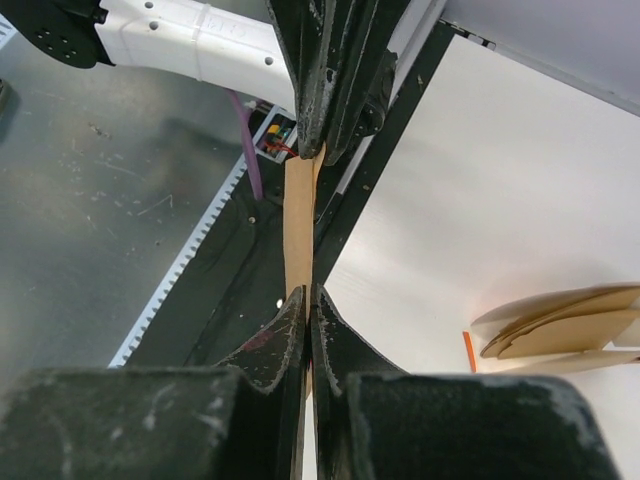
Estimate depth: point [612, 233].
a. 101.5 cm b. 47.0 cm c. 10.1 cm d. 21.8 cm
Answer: b. 47.0 cm
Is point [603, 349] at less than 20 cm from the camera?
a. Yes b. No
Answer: b. No
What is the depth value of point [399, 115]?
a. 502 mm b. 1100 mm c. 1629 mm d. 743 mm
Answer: a. 502 mm
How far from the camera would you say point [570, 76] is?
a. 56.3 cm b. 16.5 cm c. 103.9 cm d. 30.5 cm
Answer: a. 56.3 cm
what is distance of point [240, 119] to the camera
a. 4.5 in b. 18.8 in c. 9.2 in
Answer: b. 18.8 in
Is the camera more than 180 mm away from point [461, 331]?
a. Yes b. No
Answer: a. Yes
